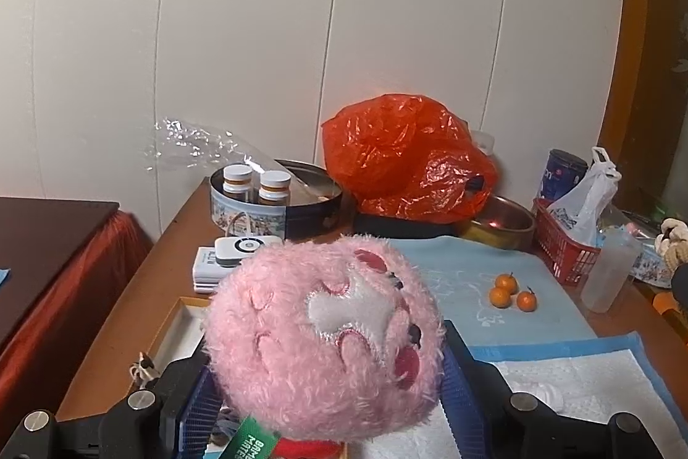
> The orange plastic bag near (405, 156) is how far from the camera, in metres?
0.640 metres
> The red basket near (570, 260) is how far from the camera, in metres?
0.609 metres
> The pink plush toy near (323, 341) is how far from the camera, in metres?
0.087 metres
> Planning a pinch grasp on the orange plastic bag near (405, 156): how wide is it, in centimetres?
22.5 centimetres
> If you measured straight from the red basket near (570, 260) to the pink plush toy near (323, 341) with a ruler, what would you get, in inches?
27.1 inches
